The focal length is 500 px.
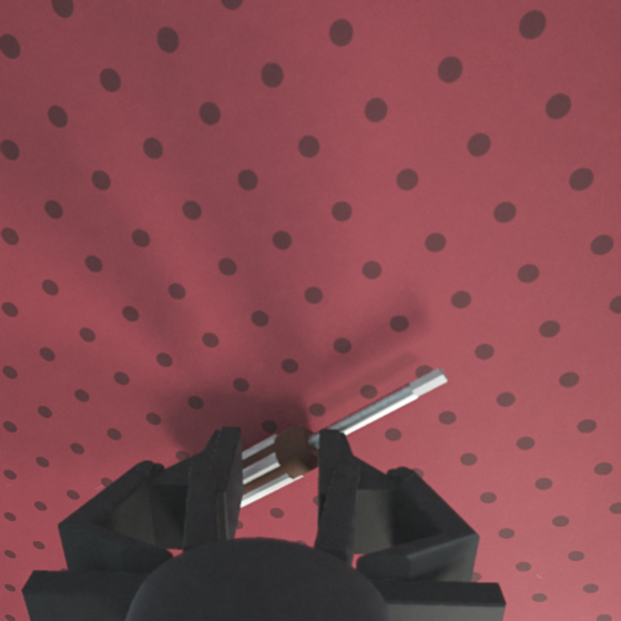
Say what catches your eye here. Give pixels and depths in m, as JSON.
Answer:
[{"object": "screwdriver", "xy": [303, 444], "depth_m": 0.158}]

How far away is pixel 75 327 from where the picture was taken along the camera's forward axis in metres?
0.164

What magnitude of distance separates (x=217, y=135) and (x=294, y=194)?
0.025m

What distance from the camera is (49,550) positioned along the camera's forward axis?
0.728 ft

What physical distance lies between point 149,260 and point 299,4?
79 millimetres

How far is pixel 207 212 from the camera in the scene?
14.0 cm

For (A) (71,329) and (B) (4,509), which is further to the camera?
(B) (4,509)

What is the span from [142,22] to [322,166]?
5.5 centimetres

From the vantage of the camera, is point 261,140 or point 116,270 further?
point 116,270

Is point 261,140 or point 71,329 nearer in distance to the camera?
point 261,140

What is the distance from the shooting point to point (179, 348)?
16.2cm

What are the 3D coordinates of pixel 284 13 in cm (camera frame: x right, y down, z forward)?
(-0.6, -6.8, 11.5)

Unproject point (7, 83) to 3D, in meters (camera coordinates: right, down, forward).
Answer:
(-0.079, -0.059, 0.131)

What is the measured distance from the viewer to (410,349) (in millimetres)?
151

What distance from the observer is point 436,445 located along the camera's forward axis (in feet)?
0.545

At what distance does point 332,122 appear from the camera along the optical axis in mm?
125

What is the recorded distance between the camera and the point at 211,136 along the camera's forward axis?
130 mm

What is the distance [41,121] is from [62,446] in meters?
0.119
